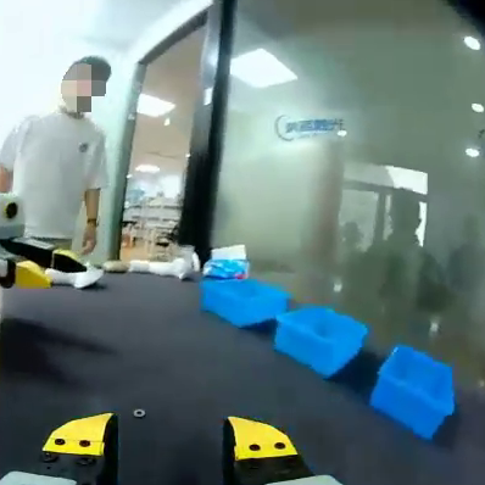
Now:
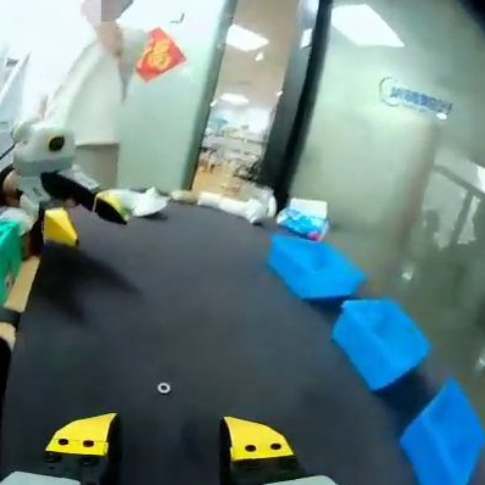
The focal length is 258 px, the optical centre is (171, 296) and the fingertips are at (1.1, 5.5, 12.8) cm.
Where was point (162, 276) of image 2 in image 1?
[114, 332]
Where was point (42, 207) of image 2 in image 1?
[11, 263]
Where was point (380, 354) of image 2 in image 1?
[324, 347]
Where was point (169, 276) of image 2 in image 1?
[120, 331]
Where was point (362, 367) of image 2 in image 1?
[310, 362]
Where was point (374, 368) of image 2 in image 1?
[322, 359]
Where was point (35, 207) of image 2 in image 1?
[4, 264]
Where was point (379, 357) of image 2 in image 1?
[324, 350]
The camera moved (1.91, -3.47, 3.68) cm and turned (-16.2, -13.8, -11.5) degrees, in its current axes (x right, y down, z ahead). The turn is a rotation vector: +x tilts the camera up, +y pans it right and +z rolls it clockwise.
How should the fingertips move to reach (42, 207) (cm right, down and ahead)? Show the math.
Same point in image 1: (11, 263)
Lens distortion: too large to triangulate
Depth ≈ 25.5 cm
Right of the camera ≈ -14.8 cm
Down from the camera ≈ -10.1 cm
From the fingertips = (right, down, depth) − fingertips = (-14.8, -10.1, 25.5) − (1.1, 5.5, 12.8) = (-15.9, -15.6, 12.7) cm
Between the fingers? no
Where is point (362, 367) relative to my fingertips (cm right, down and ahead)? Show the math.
Same point in image 1: (310, 362)
Lens distortion: too large to triangulate
Depth ≈ 24.8 cm
Right of the camera ≈ 23.7 cm
Down from the camera ≈ 8.8 cm
From the fingertips = (right, down, depth) − fingertips = (23.7, 8.8, 24.8) − (1.1, 5.5, 12.8) = (22.6, 3.3, 12.0) cm
Between the fingers? no
